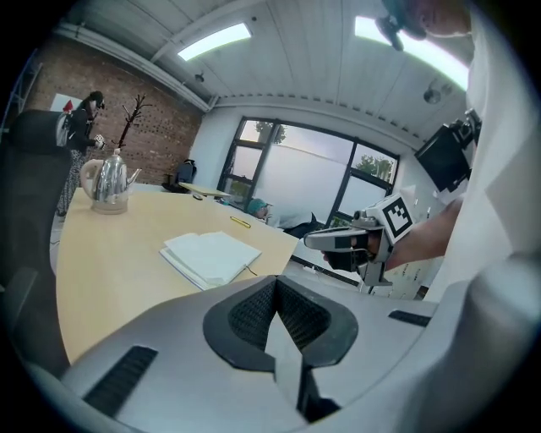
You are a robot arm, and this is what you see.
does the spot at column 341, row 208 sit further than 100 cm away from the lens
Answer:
Yes
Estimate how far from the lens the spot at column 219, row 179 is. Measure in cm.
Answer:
Roughly 303.8 cm from the viewpoint.
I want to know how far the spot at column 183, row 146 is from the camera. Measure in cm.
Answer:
273.1 cm from the camera.
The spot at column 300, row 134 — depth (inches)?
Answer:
It's roughly 96.2 in from the lens.
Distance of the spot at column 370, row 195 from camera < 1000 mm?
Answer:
No
